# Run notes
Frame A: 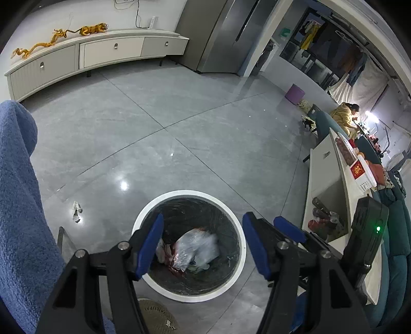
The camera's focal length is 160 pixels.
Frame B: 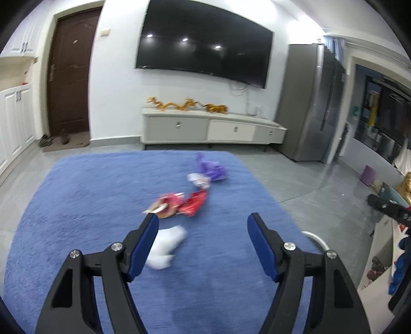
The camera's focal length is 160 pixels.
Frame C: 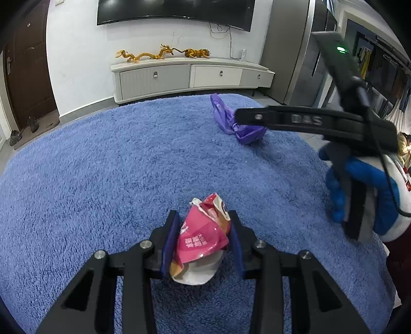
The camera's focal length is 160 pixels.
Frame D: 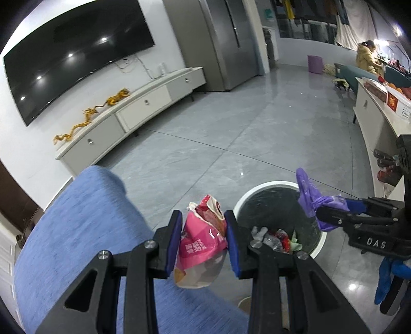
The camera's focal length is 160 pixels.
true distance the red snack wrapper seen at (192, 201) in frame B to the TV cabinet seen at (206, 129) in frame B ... 1350 mm.
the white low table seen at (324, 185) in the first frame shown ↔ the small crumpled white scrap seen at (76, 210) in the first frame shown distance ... 1171 mm.
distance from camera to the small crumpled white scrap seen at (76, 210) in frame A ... 440 mm.
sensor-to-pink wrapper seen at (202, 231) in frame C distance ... 101 mm.
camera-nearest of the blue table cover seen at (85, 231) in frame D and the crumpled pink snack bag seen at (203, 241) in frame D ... The crumpled pink snack bag.
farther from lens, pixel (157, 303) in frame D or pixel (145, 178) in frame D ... Pixel (145, 178) in frame D.
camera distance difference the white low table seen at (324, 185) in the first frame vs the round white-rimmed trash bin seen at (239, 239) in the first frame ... 341 mm.
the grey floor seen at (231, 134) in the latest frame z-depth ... 1094 mm.
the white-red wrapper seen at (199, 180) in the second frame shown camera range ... 321 mm.
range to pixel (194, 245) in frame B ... 220 mm.
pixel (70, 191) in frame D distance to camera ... 278 mm.
